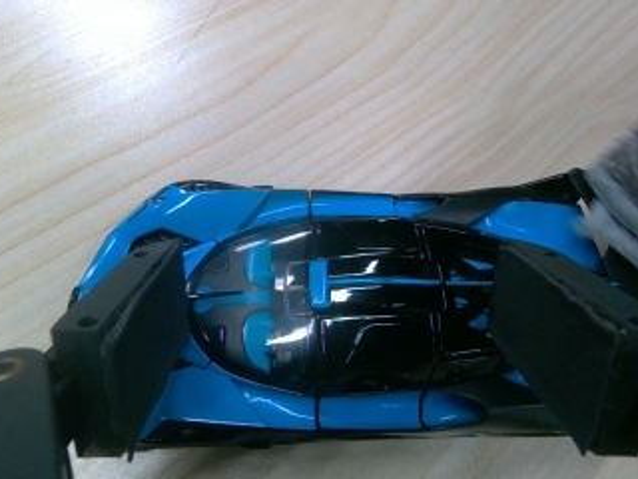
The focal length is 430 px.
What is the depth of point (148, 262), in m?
0.082
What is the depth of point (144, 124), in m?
0.157
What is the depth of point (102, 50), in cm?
17.0
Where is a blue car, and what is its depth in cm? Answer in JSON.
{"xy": [339, 348], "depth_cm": 8.5}
